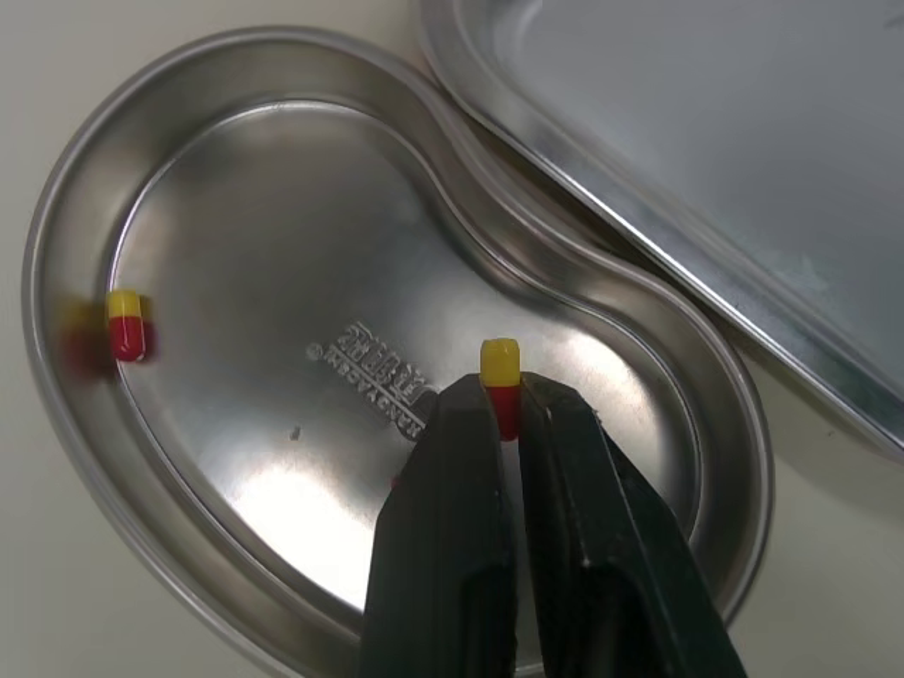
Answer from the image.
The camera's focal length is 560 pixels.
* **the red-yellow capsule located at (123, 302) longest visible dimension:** 1.8cm
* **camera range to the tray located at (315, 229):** 14.9cm
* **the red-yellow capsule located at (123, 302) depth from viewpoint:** 13.4cm
